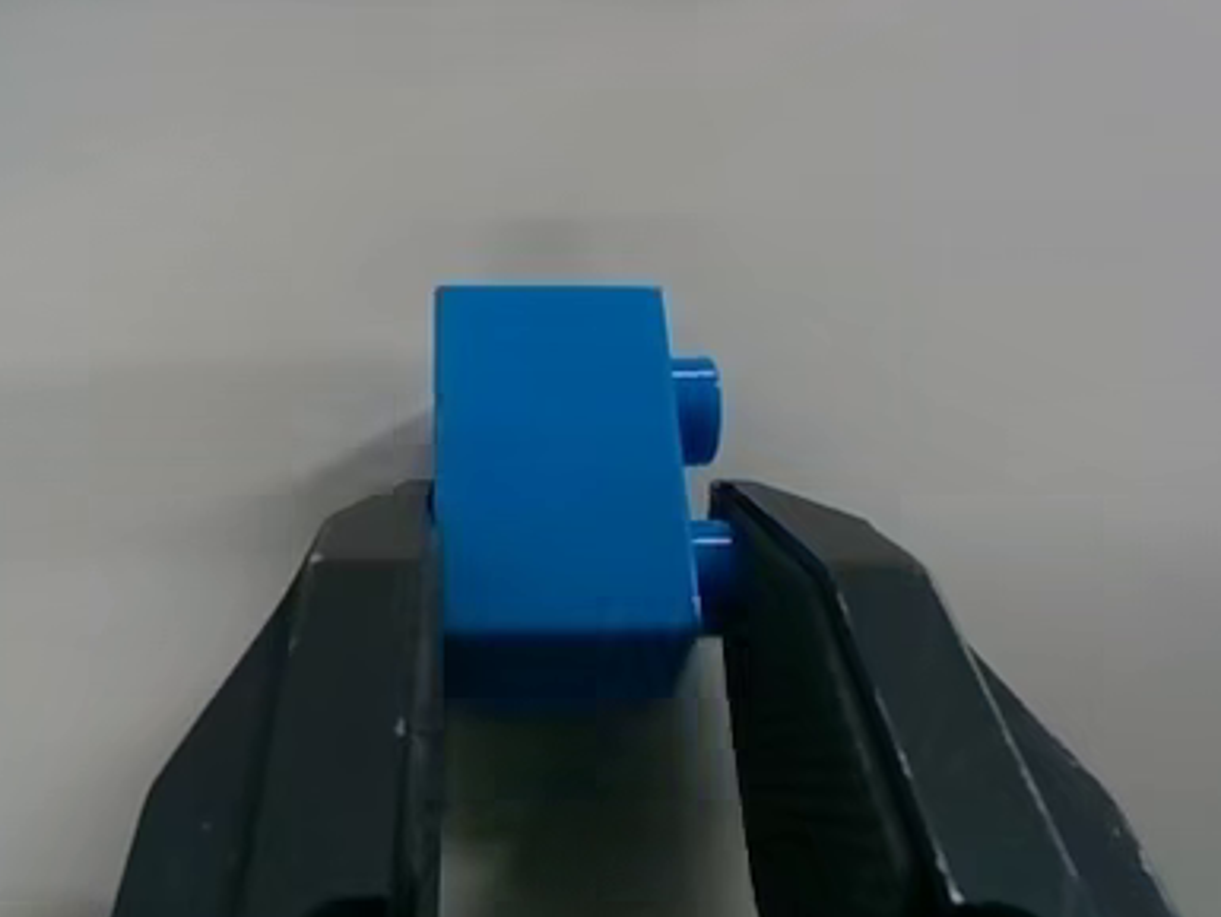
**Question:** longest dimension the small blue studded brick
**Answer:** 1.3 inches

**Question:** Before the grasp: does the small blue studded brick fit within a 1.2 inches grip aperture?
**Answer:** yes

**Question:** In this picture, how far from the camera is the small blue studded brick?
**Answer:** 3.6 inches

